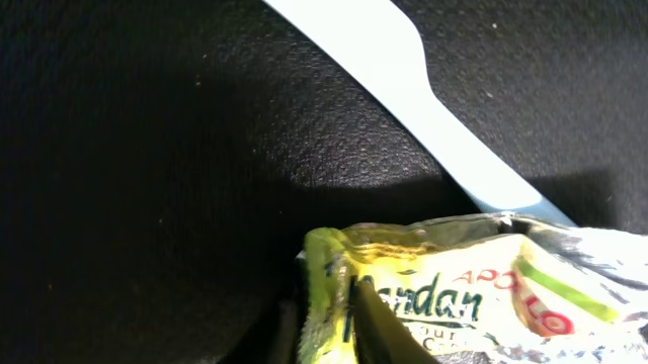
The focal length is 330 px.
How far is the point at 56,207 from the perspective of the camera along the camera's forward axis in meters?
0.087

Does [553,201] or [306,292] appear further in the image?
[553,201]

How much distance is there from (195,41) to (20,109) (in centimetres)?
4.7

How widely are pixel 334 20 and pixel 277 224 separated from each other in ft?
0.195

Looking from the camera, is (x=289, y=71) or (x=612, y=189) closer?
(x=289, y=71)

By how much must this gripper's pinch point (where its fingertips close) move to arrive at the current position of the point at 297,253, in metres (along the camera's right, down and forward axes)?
(-0.008, -0.012, 0.003)

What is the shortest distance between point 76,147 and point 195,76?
37 mm

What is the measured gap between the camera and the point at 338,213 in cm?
9.9

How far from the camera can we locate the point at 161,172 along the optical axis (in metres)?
0.090

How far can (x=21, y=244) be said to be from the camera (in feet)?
0.286

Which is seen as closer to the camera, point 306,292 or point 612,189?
point 306,292

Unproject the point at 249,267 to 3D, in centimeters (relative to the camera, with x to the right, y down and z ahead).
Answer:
(-2.3, 2.5, 9.7)

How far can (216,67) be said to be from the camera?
8.9cm

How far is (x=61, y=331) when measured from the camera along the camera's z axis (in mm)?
91

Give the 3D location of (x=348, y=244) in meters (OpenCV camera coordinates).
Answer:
(0.006, 0.017, 0.089)

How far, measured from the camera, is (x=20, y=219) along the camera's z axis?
0.086 m

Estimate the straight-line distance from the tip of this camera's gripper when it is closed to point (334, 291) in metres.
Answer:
0.011

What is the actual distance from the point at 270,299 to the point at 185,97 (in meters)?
0.063

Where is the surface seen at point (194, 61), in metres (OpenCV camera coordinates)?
(-0.035, -0.033, 0.088)

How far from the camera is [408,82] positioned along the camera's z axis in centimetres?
9.5

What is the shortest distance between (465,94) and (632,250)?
64 millimetres

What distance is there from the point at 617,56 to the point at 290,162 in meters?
0.112

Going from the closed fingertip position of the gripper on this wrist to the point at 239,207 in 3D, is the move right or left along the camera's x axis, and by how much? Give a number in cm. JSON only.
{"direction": "left", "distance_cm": 2.4}

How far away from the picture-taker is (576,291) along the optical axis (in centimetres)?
8.7
